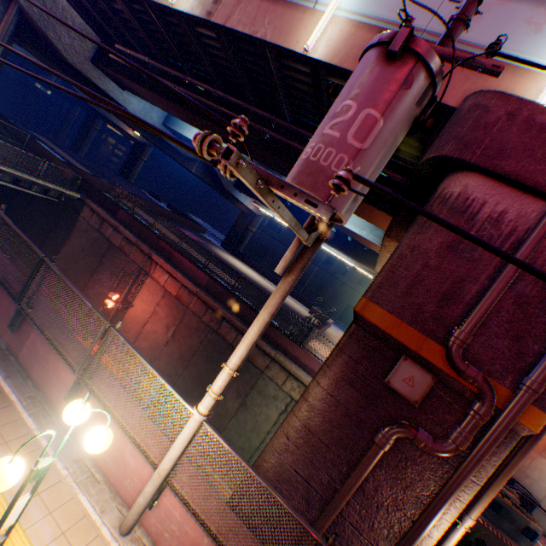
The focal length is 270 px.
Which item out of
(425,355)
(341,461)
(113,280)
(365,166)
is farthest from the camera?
(113,280)

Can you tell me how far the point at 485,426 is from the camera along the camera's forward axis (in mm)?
4340

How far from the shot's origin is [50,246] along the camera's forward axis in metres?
21.5

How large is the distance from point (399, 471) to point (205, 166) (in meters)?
28.1

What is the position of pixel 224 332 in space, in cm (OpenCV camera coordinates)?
(-281, 345, 1591)

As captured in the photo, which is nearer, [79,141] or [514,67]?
[514,67]

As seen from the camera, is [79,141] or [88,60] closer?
[88,60]

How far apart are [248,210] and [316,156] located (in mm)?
36849

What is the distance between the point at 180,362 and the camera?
54.7 feet

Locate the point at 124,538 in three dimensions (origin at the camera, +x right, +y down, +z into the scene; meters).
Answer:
(-2.27, 4.05, 4.16)

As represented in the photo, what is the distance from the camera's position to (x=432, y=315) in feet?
15.3

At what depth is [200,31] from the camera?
29.9 feet

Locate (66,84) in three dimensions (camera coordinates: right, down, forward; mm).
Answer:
(-27068, -24724, 35719)

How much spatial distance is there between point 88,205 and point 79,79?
8041 mm

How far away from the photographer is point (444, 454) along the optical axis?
13.9 ft

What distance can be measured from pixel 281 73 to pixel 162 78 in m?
7.12

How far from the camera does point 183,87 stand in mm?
12375

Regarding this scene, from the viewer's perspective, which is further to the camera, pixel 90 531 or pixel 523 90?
pixel 523 90

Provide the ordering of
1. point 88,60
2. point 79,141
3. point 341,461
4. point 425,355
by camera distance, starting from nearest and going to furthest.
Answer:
point 425,355 → point 341,461 → point 88,60 → point 79,141

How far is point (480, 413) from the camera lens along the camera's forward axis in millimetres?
4105

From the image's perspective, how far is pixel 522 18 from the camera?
532 centimetres

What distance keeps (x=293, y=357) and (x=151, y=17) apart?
608 inches

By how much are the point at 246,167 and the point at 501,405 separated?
17.4 ft
